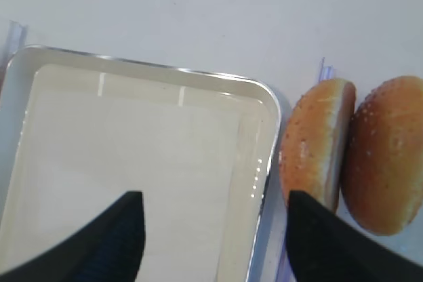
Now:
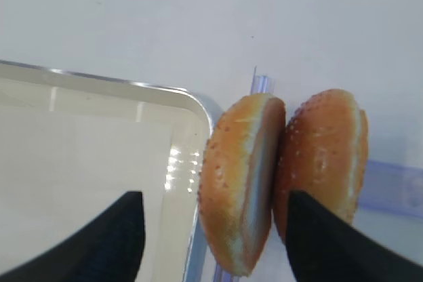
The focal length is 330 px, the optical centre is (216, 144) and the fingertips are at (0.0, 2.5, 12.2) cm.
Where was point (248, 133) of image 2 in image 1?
[330, 110]
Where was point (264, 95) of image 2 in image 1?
[340, 79]
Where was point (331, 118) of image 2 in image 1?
[406, 100]
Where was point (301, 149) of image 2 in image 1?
[376, 128]
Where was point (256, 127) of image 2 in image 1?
[338, 106]
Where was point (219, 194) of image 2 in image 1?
[305, 162]
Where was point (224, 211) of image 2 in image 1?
[310, 178]
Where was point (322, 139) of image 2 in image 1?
[398, 119]
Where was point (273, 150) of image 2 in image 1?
[347, 131]
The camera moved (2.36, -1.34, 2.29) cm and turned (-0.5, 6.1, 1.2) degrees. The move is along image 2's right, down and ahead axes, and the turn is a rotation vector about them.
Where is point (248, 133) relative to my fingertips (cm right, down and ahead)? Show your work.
Match in image 1: (330, 110)
Lens distortion: small
Corrected for the turn = (330, 110) rotated by (0.5, -6.1, -1.2) degrees = (291, 106)
Disparity in x = 291 - 248 = 43 px
Pixels from centre = 291 - 216 = 75 px
Depth = (focal length * move right - pixels from centre * move ahead) / disparity = (330 * 2.36 - 75 * 2.29) / 43 = (778.8 - 171.75) / 43 = 607.05 / 43 = 14.1 cm
Right of the camera = (x - centre x) * depth / focal length = (248 - 216) * 14.1 / 330 = 1.4 cm
Down from the camera = (y - centre y) * depth / focal length = (133 - 144) * 14.1 / 330 = -0.5 cm
Offset = (right, down, depth) - fingertips = (1.4, -0.5, 14.1) - (0.0, 2.5, 12.2) = (1.4, -3.0, 1.9) cm
If I closed now, would that point be between the fingertips? no
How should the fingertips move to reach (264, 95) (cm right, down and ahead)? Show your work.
Match in image 1: (340, 79)
Lens distortion: small
Corrected for the turn = (340, 79) rotated by (0.5, -6.1, -1.2) degrees = (300, 76)
Disparity in x = 300 - 264 = 36 px
Pixels from centre = 300 - 216 = 84 px
Depth = (focal length * move right - pixels from centre * move ahead) / disparity = (330 * 2.36 - 84 * 2.29) / 36 = (778.8 - 192.36) / 36 = 586.44 / 36 = 16.3 cm
Right of the camera = (x - centre x) * depth / focal length = (264 - 216) * 16.3 / 330 = 2.4 cm
Down from the camera = (y - centre y) * depth / focal length = (95 - 144) * 16.3 / 330 = -2.4 cm
Offset = (right, down, depth) - fingertips = (2.4, -2.4, 16.3) - (0.0, 2.5, 12.2) = (2.4, -4.9, 4.1) cm
If I closed now, would that point be between the fingertips? no
